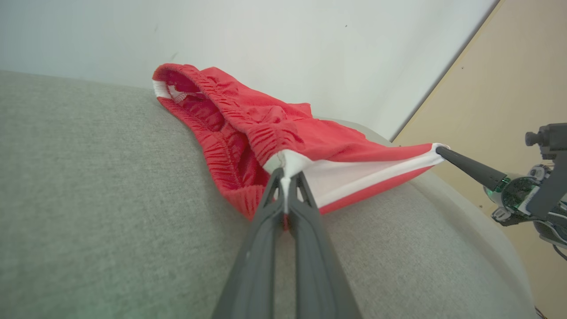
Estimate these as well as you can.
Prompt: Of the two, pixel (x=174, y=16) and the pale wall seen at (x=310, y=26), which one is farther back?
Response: That would be the pale wall seen at (x=310, y=26).

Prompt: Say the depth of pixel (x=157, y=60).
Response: Maybe 355 mm.

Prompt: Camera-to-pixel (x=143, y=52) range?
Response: Approximately 334 mm.

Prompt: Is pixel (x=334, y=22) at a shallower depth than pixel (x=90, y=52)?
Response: Nope

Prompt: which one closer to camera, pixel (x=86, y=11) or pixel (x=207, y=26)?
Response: Pixel (x=86, y=11) sits closer.

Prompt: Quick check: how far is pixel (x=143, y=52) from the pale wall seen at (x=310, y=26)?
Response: Looks like 344 mm.

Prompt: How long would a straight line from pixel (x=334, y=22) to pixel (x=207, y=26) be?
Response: Around 311 mm.

